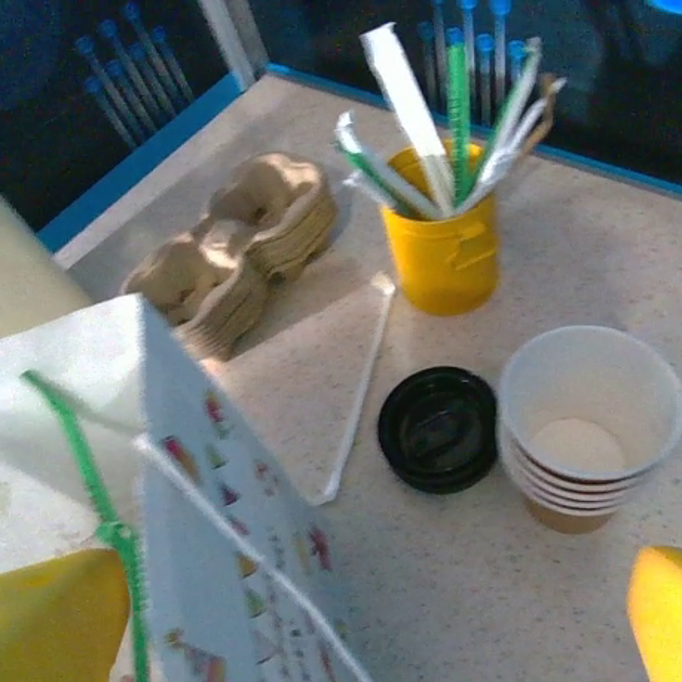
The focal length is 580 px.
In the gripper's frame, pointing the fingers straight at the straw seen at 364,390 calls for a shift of 6 mm to the left and 165 mm down.
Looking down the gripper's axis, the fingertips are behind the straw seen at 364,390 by 360 mm.
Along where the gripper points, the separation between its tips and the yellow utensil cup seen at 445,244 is 365 mm.
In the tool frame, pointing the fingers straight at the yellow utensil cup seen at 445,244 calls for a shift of 55 mm to the right and 42 mm down.
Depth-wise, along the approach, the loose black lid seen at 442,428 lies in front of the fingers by 291 mm.
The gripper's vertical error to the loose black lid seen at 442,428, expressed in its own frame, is 159 mm down.
